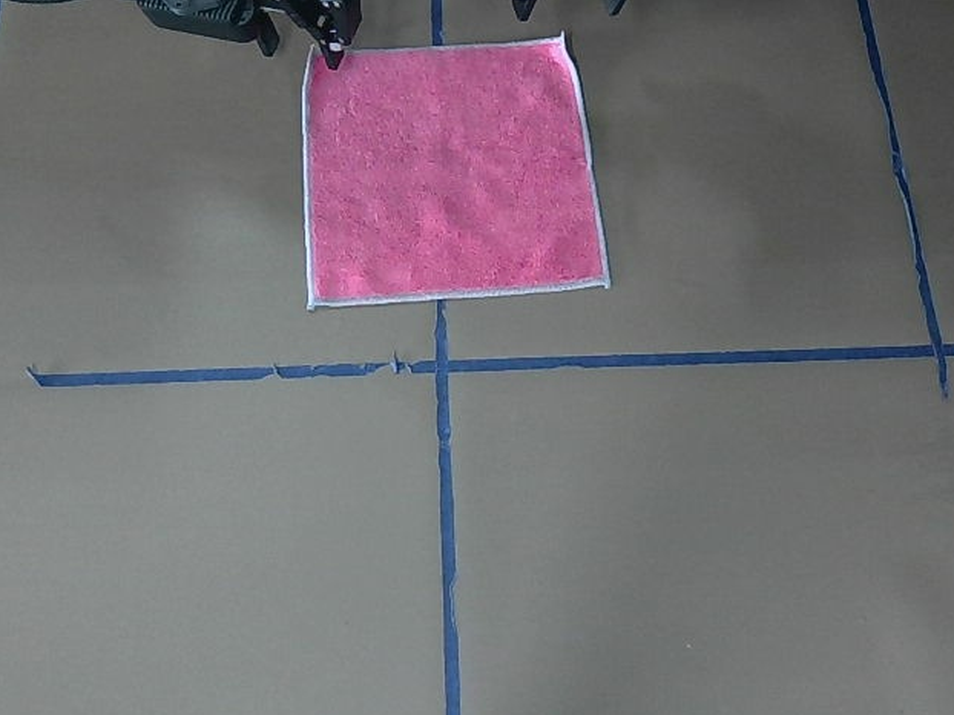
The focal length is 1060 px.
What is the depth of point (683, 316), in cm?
86.2
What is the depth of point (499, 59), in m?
0.947
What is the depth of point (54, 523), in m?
0.778
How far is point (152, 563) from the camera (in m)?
0.768
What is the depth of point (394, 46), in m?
0.954
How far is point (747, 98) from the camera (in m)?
0.956
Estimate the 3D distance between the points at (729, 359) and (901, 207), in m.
0.215
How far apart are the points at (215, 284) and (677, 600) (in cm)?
43.3
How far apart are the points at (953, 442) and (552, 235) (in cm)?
35.5
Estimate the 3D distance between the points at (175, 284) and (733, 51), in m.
0.531
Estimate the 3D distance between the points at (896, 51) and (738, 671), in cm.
56.2
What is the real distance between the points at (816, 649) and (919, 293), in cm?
30.3
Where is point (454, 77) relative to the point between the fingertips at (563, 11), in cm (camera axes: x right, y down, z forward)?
-9.3, 4.2, 7.5
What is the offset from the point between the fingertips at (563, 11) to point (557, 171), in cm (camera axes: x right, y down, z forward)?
-0.3, 12.6, 5.2
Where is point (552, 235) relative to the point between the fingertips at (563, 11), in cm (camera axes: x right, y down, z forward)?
-0.8, 18.2, 2.1
